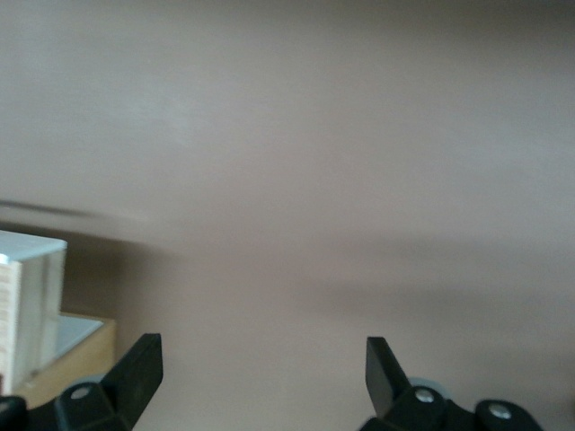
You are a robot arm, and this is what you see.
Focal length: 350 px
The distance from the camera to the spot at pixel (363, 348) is 20.3in.
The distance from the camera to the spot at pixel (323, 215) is 19.2in.
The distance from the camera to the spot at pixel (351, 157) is 18.7in.
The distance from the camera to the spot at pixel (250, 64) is 18.1in.
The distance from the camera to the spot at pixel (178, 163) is 19.1in.
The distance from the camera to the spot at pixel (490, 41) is 17.5in.
